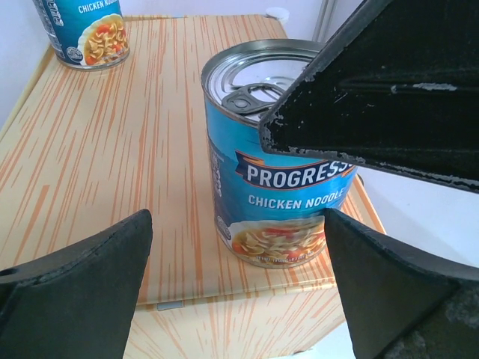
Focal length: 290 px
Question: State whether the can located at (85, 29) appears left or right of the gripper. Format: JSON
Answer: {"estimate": "left"}

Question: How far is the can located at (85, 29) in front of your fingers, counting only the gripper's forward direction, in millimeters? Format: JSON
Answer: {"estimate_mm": 237}

